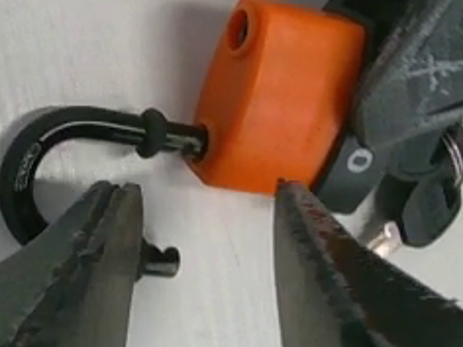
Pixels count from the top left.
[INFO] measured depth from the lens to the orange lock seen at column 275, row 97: 15.8 centimetres
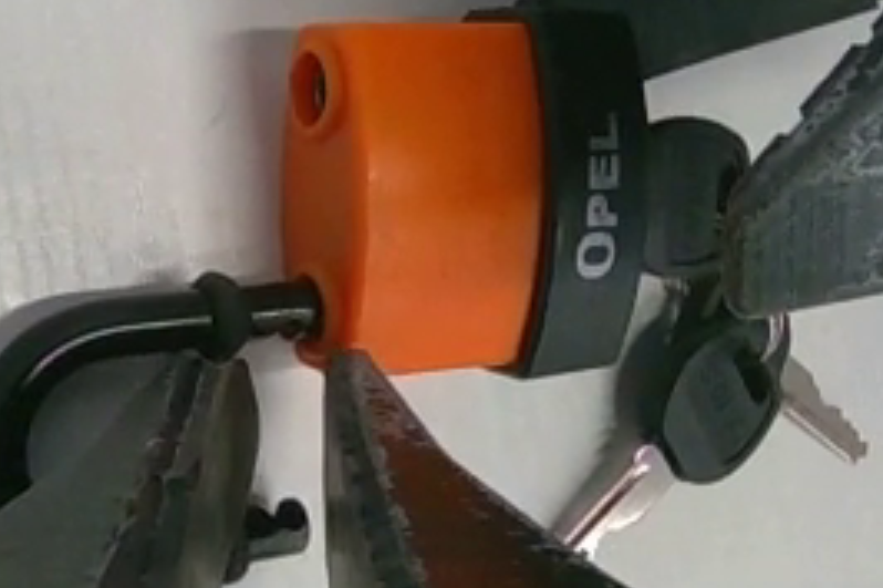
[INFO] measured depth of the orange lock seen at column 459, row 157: 14.9 centimetres
